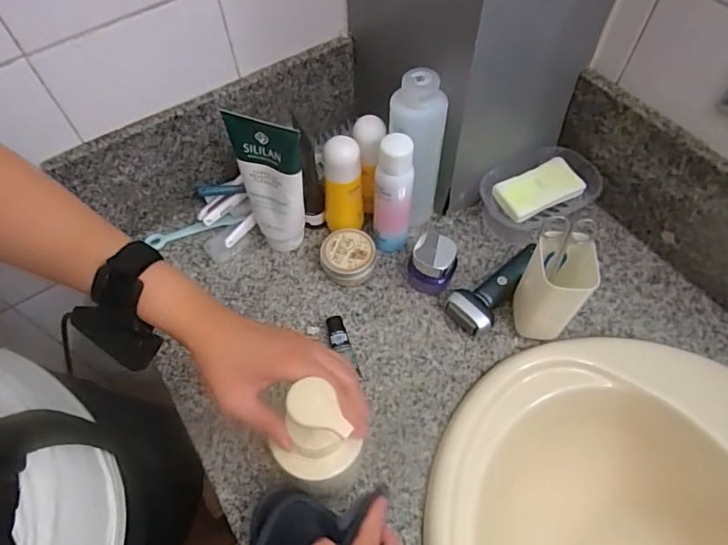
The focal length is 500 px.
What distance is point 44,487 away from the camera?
311 mm

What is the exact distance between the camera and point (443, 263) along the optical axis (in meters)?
0.572

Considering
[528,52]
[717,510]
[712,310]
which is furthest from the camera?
[528,52]

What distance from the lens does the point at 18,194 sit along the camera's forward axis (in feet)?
1.104

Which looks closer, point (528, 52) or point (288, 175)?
point (288, 175)

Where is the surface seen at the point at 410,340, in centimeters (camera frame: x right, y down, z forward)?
(5.3, 7.9, 58.5)

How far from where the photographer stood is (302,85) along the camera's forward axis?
65.9 cm

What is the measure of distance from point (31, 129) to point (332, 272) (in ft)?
1.161

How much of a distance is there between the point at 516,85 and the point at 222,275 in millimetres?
504

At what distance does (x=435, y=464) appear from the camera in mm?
513

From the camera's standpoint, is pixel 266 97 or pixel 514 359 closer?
pixel 514 359

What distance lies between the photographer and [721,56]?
1.621 feet

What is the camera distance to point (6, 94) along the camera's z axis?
1.533 feet

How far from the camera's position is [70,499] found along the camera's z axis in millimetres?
324

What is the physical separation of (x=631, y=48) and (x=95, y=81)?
0.584 metres

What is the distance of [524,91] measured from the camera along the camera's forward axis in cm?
75.2

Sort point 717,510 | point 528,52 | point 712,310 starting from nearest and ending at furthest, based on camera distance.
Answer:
point 717,510 → point 712,310 → point 528,52

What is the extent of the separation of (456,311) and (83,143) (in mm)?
462

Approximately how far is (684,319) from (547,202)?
0.205 m

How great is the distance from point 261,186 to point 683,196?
47.7 cm

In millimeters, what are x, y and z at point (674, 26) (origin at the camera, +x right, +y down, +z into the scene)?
(311, -248, 518)

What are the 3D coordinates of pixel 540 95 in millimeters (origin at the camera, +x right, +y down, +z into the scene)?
(258, -261, 749)

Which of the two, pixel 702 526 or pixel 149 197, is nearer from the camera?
pixel 702 526
